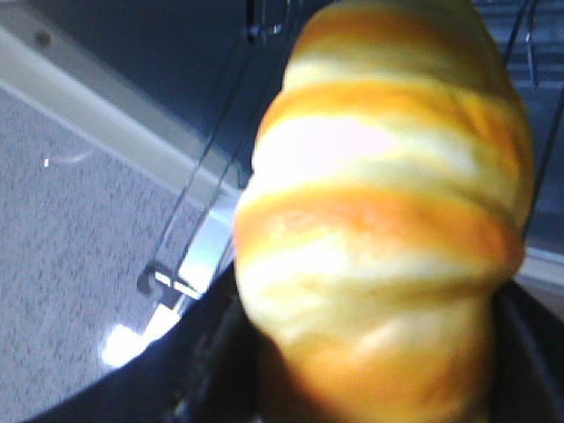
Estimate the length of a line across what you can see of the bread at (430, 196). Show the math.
Real span ≈ 5.3 cm
Edges: (255, 147), (526, 223)
Span in the image = sqrt((526 - 255)^2 + (223 - 147)^2) = 281 px
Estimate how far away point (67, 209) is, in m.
0.45
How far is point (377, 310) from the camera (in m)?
0.09
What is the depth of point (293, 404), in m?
0.09
